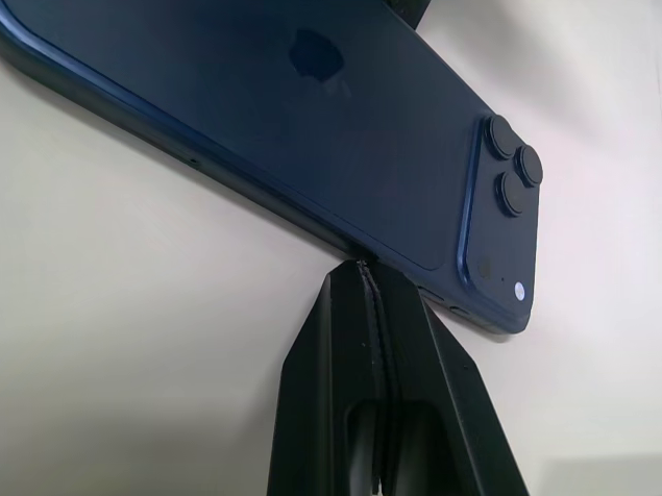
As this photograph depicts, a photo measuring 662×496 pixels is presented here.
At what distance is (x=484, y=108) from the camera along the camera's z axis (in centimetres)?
13.8

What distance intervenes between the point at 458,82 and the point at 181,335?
11.3 centimetres

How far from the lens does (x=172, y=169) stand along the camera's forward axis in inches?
3.19

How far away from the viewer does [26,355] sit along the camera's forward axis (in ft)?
0.205

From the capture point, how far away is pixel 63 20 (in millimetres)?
67

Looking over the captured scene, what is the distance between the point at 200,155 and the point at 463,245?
0.074m

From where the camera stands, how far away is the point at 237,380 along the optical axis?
0.079 metres

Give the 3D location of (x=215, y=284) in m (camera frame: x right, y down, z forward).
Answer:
(-0.023, 0.007, 0.081)

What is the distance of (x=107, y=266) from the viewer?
7.2 centimetres

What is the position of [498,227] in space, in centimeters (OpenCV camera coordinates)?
(5.1, -0.6, 12.6)

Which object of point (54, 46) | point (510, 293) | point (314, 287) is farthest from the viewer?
point (510, 293)

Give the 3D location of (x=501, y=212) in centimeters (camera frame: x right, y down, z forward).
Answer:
(5.4, -1.1, 13.0)

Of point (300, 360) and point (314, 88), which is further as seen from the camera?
point (314, 88)

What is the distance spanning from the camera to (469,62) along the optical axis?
159 mm

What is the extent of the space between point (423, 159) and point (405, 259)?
0.031 meters

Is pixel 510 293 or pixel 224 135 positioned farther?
pixel 510 293

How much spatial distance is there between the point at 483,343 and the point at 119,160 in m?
0.110

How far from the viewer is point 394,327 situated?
69 millimetres

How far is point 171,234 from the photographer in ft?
0.258

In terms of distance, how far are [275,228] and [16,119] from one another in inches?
1.98

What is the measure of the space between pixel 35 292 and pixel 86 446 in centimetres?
2.6

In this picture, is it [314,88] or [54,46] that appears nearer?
[54,46]

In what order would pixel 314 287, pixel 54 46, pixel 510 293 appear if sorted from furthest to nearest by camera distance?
pixel 510 293
pixel 314 287
pixel 54 46
